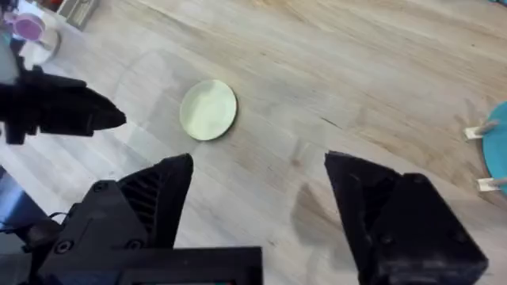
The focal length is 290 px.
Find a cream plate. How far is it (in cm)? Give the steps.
Location: (208, 110)
Edges: (186, 132), (230, 88)
Apparent size = √((230 - 186)² + (132 - 88)²) = 62 px
Real size ≈ 11.5 cm
Distance = focal length × real size / apparent size = 290 × 11.5 / 62 = 53.8 cm
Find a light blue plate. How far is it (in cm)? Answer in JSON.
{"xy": [495, 138], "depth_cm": 37.0}
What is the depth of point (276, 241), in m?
0.450
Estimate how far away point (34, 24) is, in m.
0.654
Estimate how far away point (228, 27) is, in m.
0.562
